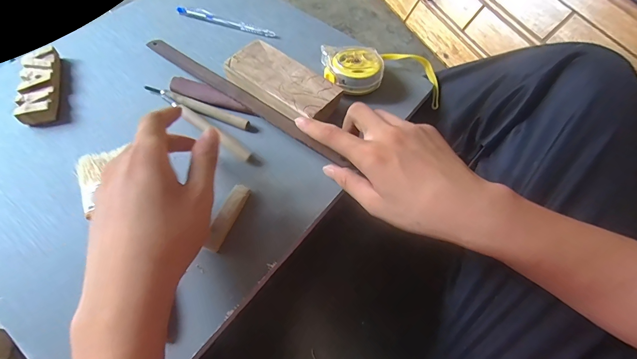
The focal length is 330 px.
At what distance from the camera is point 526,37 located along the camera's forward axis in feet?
1.47

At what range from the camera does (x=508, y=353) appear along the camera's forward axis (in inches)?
12.64

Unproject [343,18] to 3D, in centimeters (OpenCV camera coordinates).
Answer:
(6.7, -43.0, 88.7)

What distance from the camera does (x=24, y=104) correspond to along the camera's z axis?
1.149ft

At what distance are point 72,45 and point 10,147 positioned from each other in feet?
0.52

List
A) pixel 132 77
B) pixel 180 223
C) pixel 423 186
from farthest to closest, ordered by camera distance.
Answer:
pixel 132 77 > pixel 423 186 > pixel 180 223

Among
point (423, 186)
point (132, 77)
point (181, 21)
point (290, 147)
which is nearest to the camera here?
point (423, 186)

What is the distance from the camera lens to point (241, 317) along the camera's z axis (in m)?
0.48

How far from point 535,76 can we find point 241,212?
330 mm

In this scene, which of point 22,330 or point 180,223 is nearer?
point 180,223

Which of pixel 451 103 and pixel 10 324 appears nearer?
pixel 10 324

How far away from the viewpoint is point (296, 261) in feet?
1.66

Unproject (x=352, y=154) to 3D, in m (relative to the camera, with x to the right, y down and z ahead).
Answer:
(0.029, -0.021, 0.283)

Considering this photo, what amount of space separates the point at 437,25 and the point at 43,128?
1.824ft

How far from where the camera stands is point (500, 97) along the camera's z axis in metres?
0.37

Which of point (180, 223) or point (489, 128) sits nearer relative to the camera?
point (180, 223)

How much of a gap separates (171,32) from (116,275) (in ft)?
1.20

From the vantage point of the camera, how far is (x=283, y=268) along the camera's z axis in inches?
19.84

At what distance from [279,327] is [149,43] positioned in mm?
428

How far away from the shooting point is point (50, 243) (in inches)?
11.58

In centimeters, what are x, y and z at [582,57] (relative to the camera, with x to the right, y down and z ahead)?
(26.0, -12.0, 32.7)

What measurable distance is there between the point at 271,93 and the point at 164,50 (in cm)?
18.0

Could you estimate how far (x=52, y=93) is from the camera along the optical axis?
0.36 m
